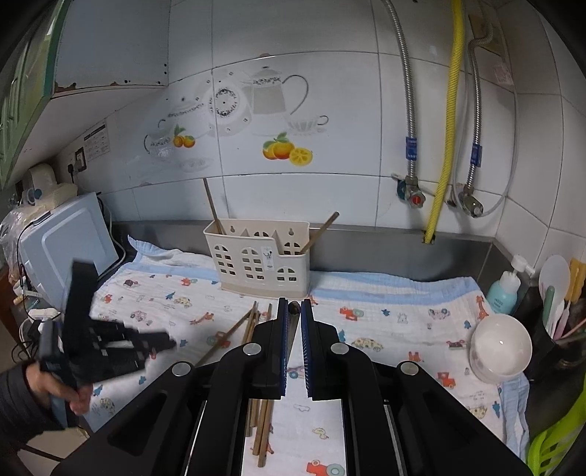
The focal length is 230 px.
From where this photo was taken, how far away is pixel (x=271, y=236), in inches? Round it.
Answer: 17
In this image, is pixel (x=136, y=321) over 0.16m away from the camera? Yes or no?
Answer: yes
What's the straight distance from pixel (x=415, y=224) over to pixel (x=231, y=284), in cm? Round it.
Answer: 41
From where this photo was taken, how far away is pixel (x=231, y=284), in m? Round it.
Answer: 0.46
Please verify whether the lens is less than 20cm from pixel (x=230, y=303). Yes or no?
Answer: no
